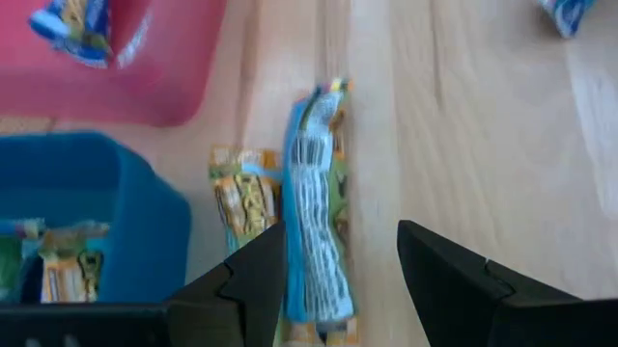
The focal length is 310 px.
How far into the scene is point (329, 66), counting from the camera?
18.5 centimetres

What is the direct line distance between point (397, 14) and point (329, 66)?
5.4 centimetres

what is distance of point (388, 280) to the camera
15.0 centimetres

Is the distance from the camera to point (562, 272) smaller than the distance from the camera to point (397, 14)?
Yes

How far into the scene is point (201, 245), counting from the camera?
16.4 centimetres

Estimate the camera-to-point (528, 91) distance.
16.7 centimetres

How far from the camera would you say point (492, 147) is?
16.1 centimetres

